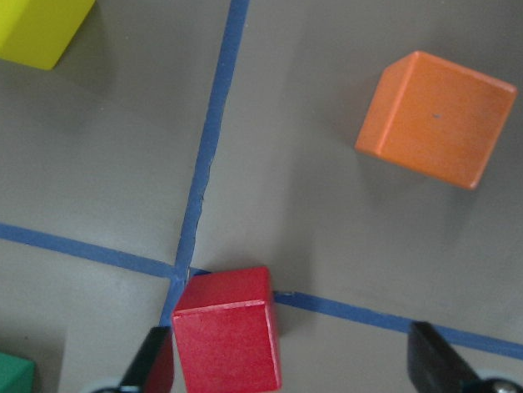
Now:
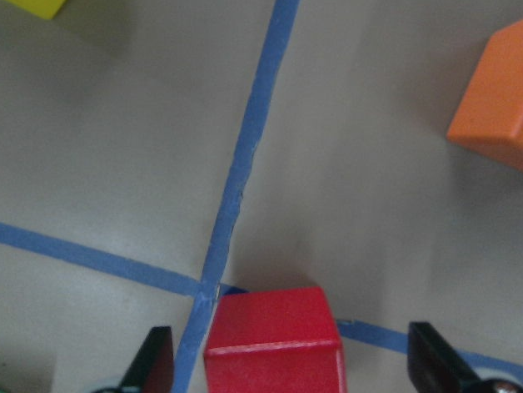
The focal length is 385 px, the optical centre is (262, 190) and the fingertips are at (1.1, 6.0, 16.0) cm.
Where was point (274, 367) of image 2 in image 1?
[221, 322]
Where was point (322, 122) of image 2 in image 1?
[261, 140]
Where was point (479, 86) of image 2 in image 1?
[372, 110]
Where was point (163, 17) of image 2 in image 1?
[137, 65]
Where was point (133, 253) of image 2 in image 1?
[122, 246]
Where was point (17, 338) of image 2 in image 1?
[35, 316]
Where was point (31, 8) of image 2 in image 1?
[35, 64]
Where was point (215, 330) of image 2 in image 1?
[182, 298]
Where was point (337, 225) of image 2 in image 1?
[277, 219]
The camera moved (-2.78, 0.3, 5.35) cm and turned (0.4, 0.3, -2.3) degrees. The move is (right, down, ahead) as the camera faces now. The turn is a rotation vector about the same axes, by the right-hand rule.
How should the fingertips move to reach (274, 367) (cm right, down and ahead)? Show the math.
Same point in image 1: (221, 322)
Lens distortion: small
Corrected for the turn = (221, 322) rotated by (-0.4, -0.3, 2.3) degrees = (214, 323)
Parallax in x = 214 − 274 = -60 px
Pixels from centre = 214 − 262 = -48 px
Depth = (focal length × move right − pixels from centre × move ahead) / parallax = (385 × (-2.78) − (-48) × 5.35) / (-60) = (-1070.3 − (-256.8)) / (-60) = -813.5 / (-60) = 13.6 cm
Right of the camera = (x − centre x) × depth / focal length = (274 − 262) × 13.6 / 385 = 0.4 cm
Down from the camera = (y − centre y) × depth / focal length = (367 − 190) × 13.6 / 385 = 6.3 cm
Offset = (right, down, depth) − fingertips = (0.4, 6.3, 13.6) − (1.1, 6.0, 16.0) = (-0.7, 0.3, -2.4) cm
Would closing now pinch that exact spot? yes
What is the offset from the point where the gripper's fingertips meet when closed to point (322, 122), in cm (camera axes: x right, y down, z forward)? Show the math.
Same point in image 1: (261, 140)
Lens distortion: small
Corrected for the turn = (261, 140) rotated by (-0.4, -0.3, 2.3) degrees = (261, 143)
Parallax in x = 261 − 322 = -61 px
Pixels from centre = 261 − 262 = -1 px
Depth = (focal length × move right − pixels from centre × move ahead) / parallax = (385 × (-2.78) − (-1) × 5.35) / (-61) = (-1070.3 − (-5.35)) / (-61) = -1064.95 / (-61) = 17.5 cm
Right of the camera = (x − centre x) × depth / focal length = (322 − 262) × 17.5 / 385 = 2.7 cm
Down from the camera = (y − centre y) × depth / focal length = (122 − 190) × 17.5 / 385 = -3.1 cm
Offset = (right, down, depth) − fingertips = (2.7, -3.1, 17.5) − (1.1, 6.0, 16.0) = (1.6, -9.1, 1.5) cm
Would closing now pinch that exact spot? no
